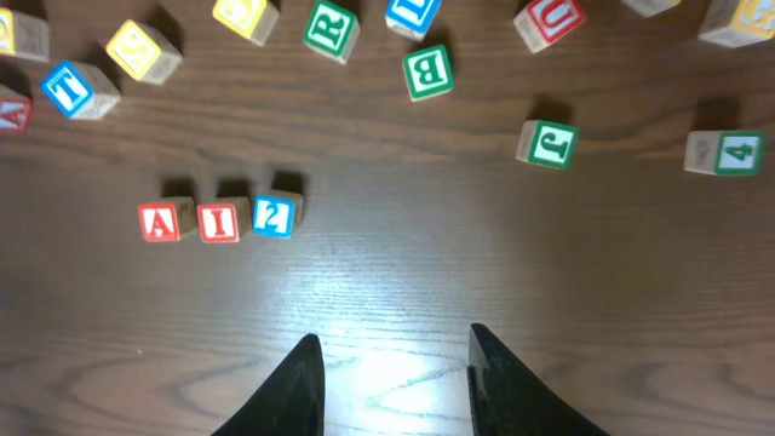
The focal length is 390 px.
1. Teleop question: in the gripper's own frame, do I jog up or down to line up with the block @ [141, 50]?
Up
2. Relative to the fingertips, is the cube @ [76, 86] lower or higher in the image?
Higher
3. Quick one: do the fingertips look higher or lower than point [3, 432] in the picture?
Higher
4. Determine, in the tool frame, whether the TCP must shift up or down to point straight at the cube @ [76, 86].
Up
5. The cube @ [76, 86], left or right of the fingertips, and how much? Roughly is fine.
22 centimeters to the left
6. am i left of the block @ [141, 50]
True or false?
False
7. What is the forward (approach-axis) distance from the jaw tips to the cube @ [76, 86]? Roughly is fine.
22 centimeters
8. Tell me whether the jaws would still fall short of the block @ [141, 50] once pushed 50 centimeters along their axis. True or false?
False
